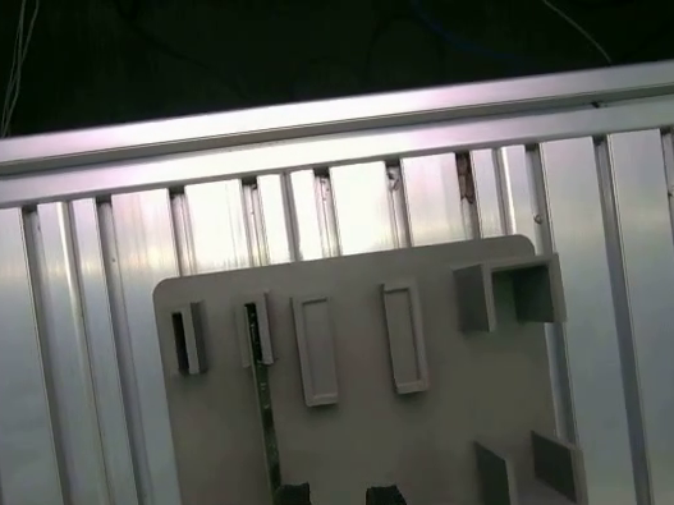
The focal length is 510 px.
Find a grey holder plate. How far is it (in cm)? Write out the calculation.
Pixel: (388, 393)
Opposite edges: (176, 457), (553, 409)
Apparent size = √((553 - 176)² + (457 - 409)²) = 380 px
True size ≈ 20.6 cm
Depth = focal length · true size / apparent size = 510 · 20.6 / 380 = 27.6 cm
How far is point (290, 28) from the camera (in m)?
1.099
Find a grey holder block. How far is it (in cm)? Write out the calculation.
Pixel: (544, 492)
Opposite edges: (482, 486), (584, 469)
Apparent size = √((584 - 482)² + (486 - 469)²) = 103 px
True size ≈ 5.1 cm
Depth = focal length · true size / apparent size = 510 · 5.1 / 103 = 25.3 cm
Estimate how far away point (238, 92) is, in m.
1.099
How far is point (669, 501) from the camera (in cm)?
28.6
